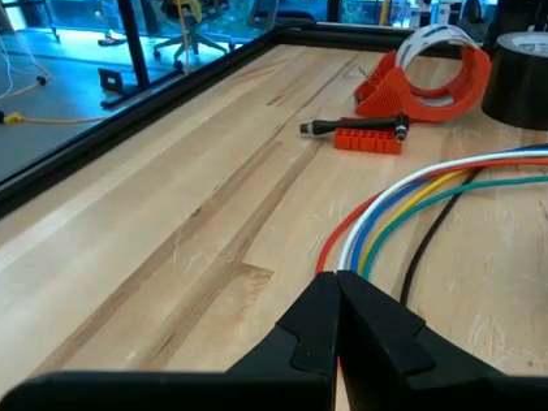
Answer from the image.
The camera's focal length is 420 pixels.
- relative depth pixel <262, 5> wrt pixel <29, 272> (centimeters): 277.5
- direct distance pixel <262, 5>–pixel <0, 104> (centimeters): 190.1
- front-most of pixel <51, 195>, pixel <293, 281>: pixel <293, 281>
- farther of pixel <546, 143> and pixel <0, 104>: pixel <0, 104>
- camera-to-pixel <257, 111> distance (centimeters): 50.2
